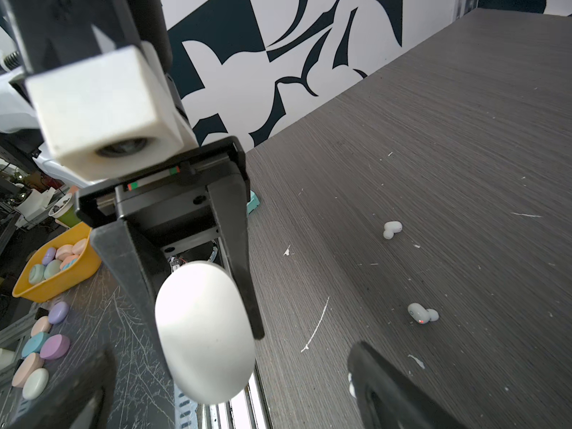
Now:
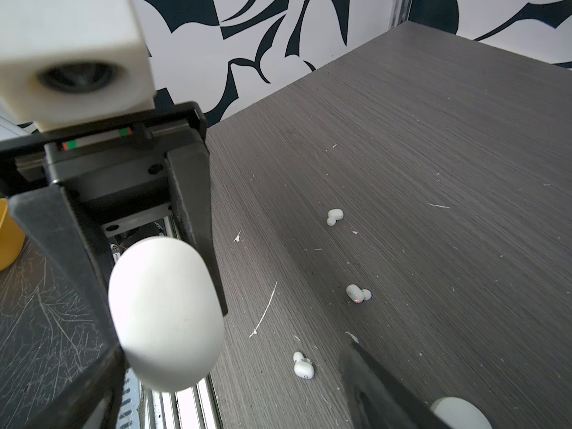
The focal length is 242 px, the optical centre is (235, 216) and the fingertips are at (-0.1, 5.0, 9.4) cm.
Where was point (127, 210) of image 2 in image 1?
[180, 234]
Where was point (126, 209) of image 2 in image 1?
[180, 234]
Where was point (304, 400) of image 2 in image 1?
[360, 424]
